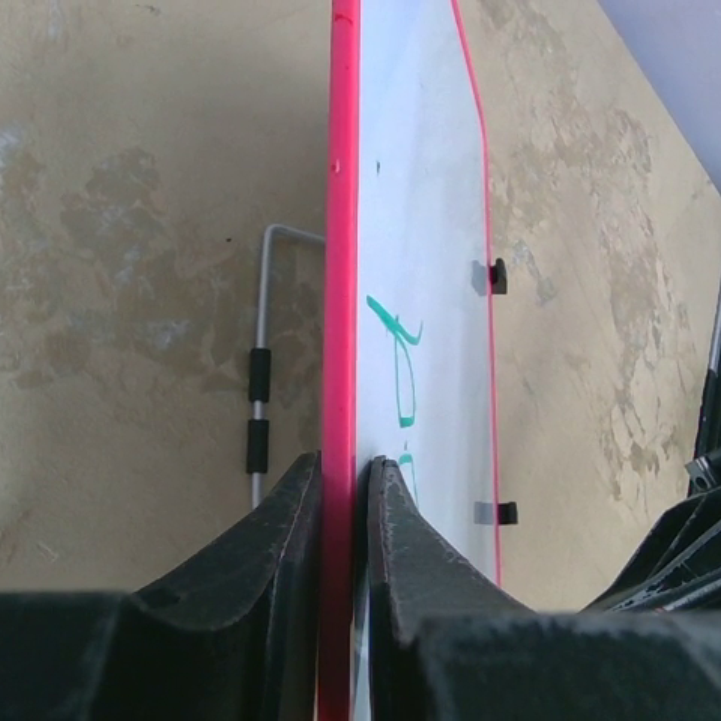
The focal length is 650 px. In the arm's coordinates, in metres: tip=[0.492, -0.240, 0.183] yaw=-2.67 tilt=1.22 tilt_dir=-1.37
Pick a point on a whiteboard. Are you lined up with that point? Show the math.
Whiteboard: pixel (410, 404)
Spot straight below the gripper: (133, 508)
Error right in the picture ≈ 0.032 m
Error up in the picture ≈ 0.023 m
Picture right, in the arm's axes = (cos(yaw), sin(yaw)) = (cos(-2.67), sin(-2.67)) = (-0.891, -0.454)
Picture up, in the arm's axes = (-sin(yaw), cos(yaw)) = (0.454, -0.891)
Move = error right * picture right + error up * picture up = 0.032 * (-0.891, -0.454) + 0.023 * (0.454, -0.891) = (-0.018, -0.035) m
Goal = tip + move = (0.492, -0.240) + (-0.018, -0.035) = (0.474, -0.275) m
Distance to move = sqrt((-0.018)^2 + (-0.035)^2) = 0.039 m
Lined up (within 0.02 m)? 0.039 >= 0.02, so no
